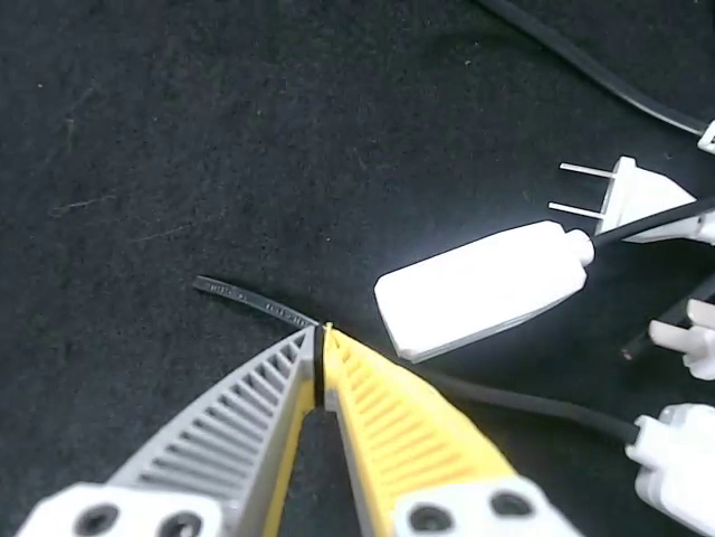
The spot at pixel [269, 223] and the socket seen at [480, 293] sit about 6.9 cm from each other.
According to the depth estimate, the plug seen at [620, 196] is 14.1 cm from the camera.
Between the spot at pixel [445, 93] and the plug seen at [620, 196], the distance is 6.2 cm.
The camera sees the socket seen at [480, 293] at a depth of 12.2 cm.
